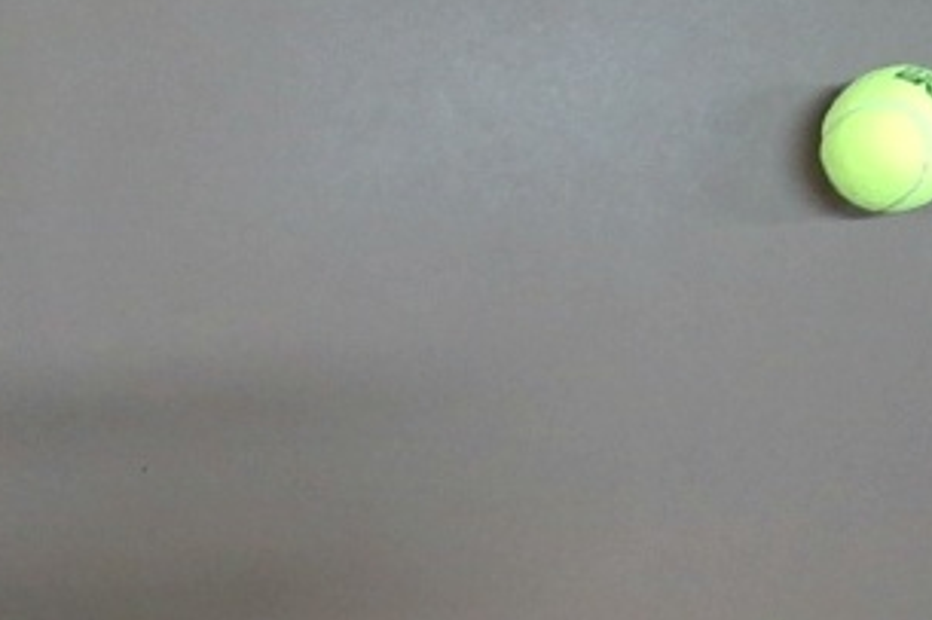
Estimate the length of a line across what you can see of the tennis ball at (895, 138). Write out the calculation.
True span ≈ 6.6 cm
Endpoints: (873, 71), (918, 207)
Apparent span = √((918 − 873)² + (207 − 71)²) = 143 px
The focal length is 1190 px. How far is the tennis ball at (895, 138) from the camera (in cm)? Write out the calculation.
Depth = focal length × true span / apparent span = 1190 × 6.6 / 143 = 54.9 cm
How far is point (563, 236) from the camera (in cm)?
59.3
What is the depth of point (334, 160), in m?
0.579
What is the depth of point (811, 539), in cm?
63.3
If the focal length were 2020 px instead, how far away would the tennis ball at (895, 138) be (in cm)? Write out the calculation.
Depth = focal length × true span / apparent span = 2020 × 6.6 / 143 = 93.2 cm
